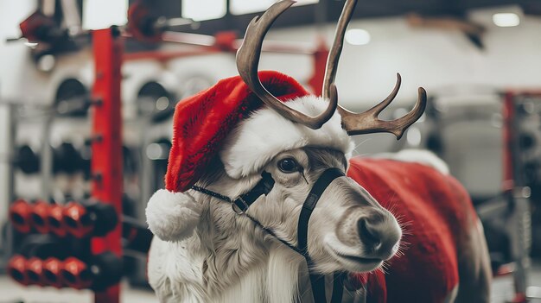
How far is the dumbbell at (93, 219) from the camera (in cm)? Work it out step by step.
Edges: (62, 219), (118, 219)
True size ~ 19.9 cm
Apparent size = 118 - 62 = 56 px
Focal length ~ 630 px
Distance from the camera = focal length * true size / apparent size = 630 * 19.9 / 56 = 223.9 cm
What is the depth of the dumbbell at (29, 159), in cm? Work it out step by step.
Edges: (27, 145), (27, 174)
True size ~ 21.3 cm
Apparent size = 174 - 145 = 29 px
Distance from the camera = focal length * true size / apparent size = 630 * 21.3 / 29 = 462.7 cm
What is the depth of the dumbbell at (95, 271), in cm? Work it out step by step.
Edges: (61, 277), (122, 268)
True size ~ 22.7 cm
Apparent size = sqrt((122 - 61)**2 + (277 - 268)**2) = 62 px
Distance from the camera = focal length * true size / apparent size = 630 * 22.7 / 62 = 230.7 cm
